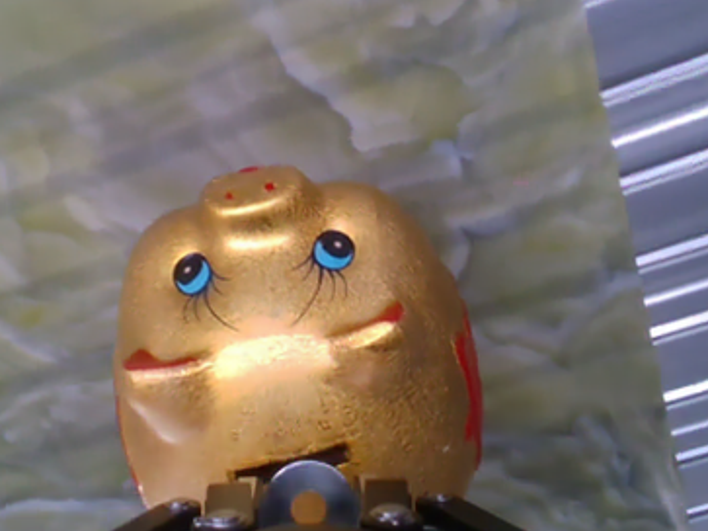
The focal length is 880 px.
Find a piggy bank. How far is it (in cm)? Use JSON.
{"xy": [293, 350], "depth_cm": 25.8}
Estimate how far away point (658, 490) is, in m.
0.438
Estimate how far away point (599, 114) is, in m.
0.337
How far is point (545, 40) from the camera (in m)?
0.322
